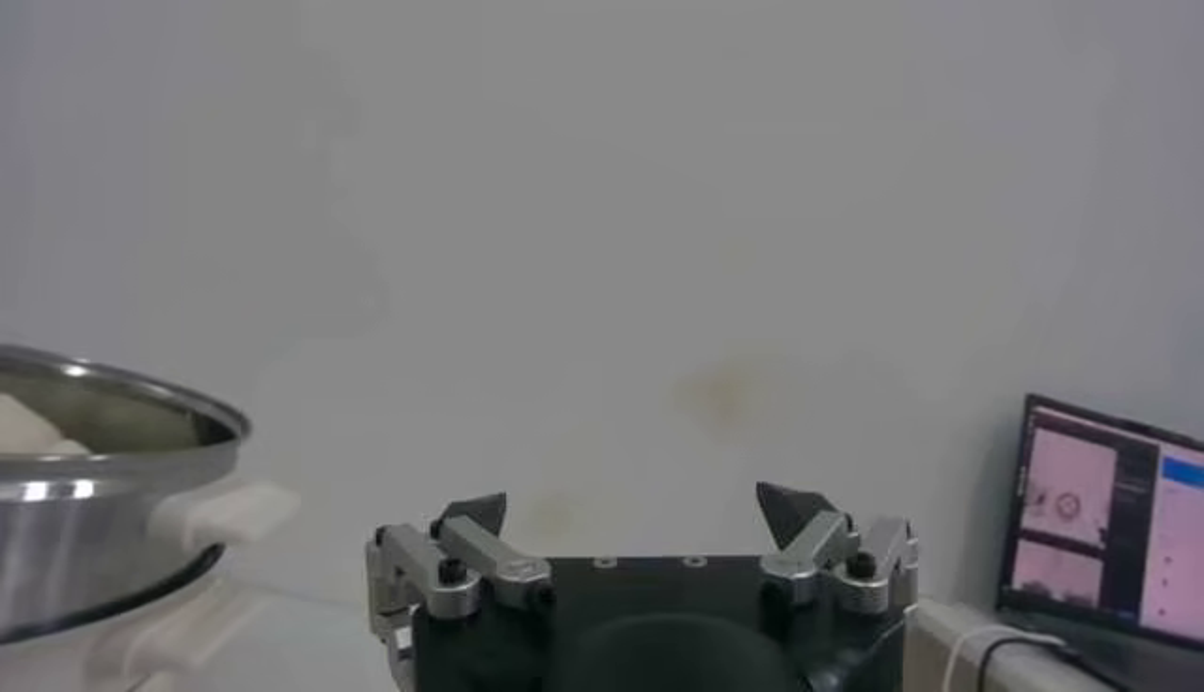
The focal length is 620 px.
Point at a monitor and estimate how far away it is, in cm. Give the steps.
Location: (1108, 518)
Opposite edges: (1100, 623), (1128, 421)
Size in the image = sqrt((1128 - 1100)^2 + (623 - 421)^2) = 204 px
True size: about 23.2 cm
Depth = focal length * true size / size in the image = 620 * 23.2 / 204 = 70.5 cm
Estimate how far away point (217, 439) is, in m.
0.411
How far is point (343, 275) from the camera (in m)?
0.682
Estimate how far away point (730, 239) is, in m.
0.712
